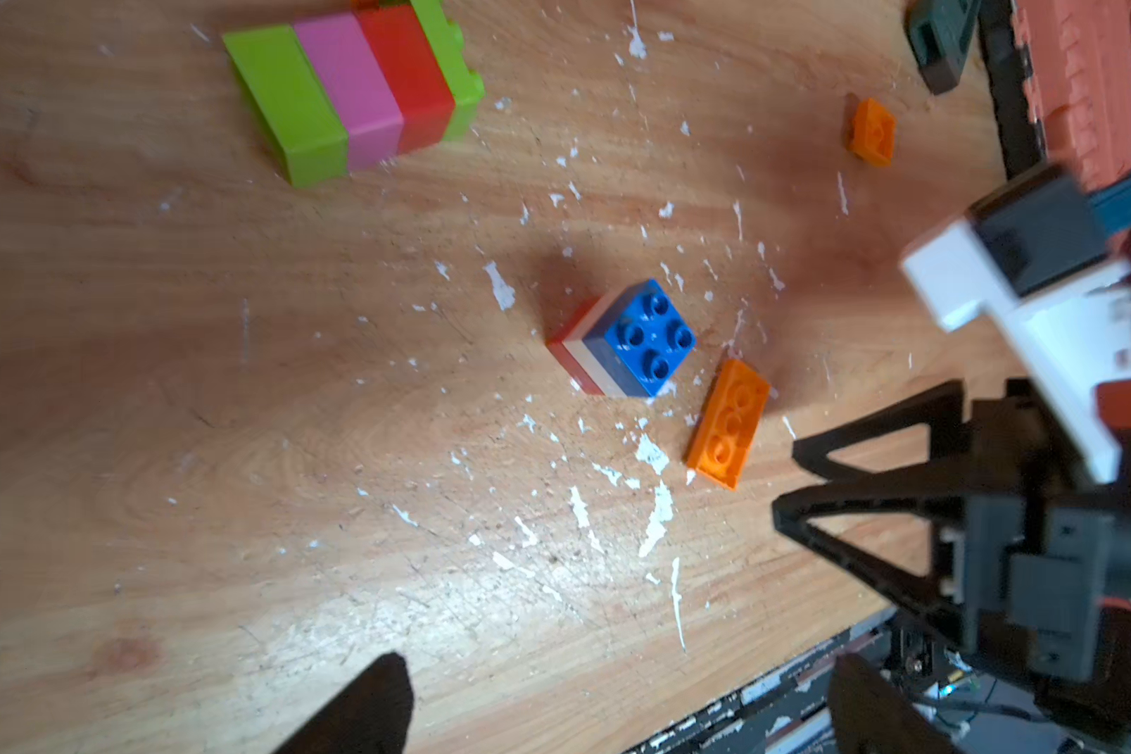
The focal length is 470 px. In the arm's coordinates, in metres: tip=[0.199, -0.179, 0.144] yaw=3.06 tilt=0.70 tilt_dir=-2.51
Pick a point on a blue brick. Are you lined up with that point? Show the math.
Blue brick: at (640, 341)
Spot straight below the gripper: (458, 525)
Gap right in the image ≈ 0.051 m
Gap up in the image ≈ 0.071 m
Image right, in the arm's axes = (cos(yaw), sin(yaw)) = (cos(3.06), sin(3.06)) = (-0.997, 0.082)
Image up, in the arm's axes = (-sin(yaw), cos(yaw)) = (-0.082, -0.997)
Move = gap right × image right + gap up × image up = 0.051 × (-0.997, 0.082) + 0.071 × (-0.082, -0.997) = (-0.057, -0.067) m
Goal = tip + move = (0.199, -0.179) + (-0.057, -0.067) = (0.142, -0.246) m
Distance to move = √((-0.057)² + (-0.067)²) = 0.088 m
Lined up (within 0.02 m)? 0.088 ≥ 0.02, so no
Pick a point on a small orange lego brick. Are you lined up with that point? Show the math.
Small orange lego brick: at (724, 435)
Spot straight below the gripper: (458, 525)
Gap right in the image ≈ 0.144 m
Gap up in the image ≈ 0.030 m
Image right, in the arm's axes = (cos(yaw), sin(yaw)) = (cos(3.06), sin(3.06)) = (-0.997, 0.082)
Image up, in the arm's axes = (-sin(yaw), cos(yaw)) = (-0.082, -0.997)
Move = gap right × image right + gap up × image up = 0.144 × (-0.997, 0.082) + 0.030 × (-0.082, -0.997) = (-0.146, -0.018) m
Goal = tip + move = (0.199, -0.179) + (-0.146, -0.018) = (0.053, -0.197) m
Distance to move = √((-0.146)² + (-0.018)²) = 0.147 m
Lined up (within 0.02 m)? 0.147 ≥ 0.02, so no
